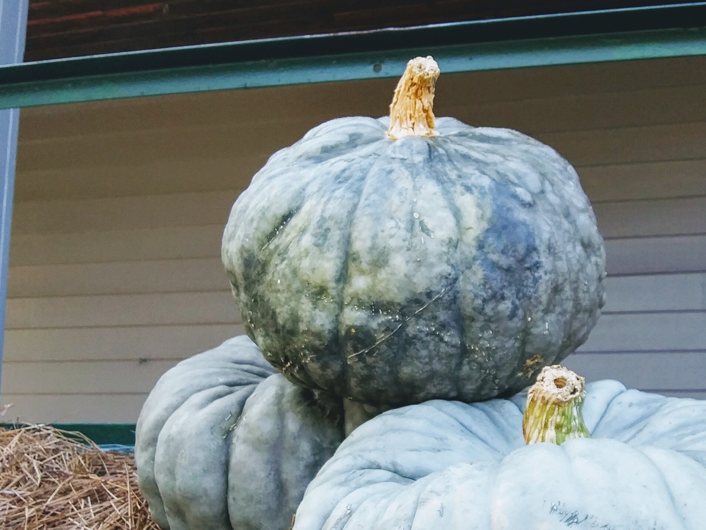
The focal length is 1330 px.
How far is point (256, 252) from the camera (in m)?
0.997
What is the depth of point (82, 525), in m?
1.222
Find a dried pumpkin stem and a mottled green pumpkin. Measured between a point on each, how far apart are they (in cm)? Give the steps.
Dried pumpkin stem: pixel (414, 100), depth: about 104.3 cm
Mottled green pumpkin: pixel (415, 257), depth: about 94.8 cm
Gap across the image: about 13.1 cm
Depth gap = 104.3 - 94.8 = 9.5 cm
Distance = sqrt(gap across the image^2 + depth gap^2) = sqrt(13.1^2 + 9.5^2) = 16.2 cm
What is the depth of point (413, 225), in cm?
95.5
